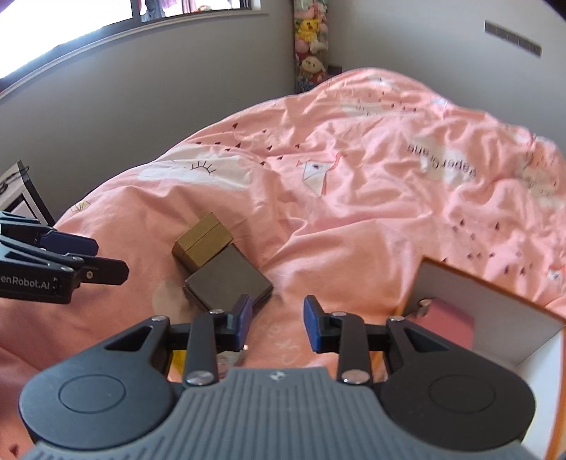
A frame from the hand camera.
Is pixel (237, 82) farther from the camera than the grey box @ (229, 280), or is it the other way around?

Pixel (237, 82).

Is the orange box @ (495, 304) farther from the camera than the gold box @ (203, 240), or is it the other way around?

The gold box.

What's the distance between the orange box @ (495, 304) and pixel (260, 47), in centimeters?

~193.9 cm.

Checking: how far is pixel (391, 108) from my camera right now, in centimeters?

~67.8 cm.

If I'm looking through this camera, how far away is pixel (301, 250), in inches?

~13.1 in.

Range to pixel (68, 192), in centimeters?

~101.5 cm.

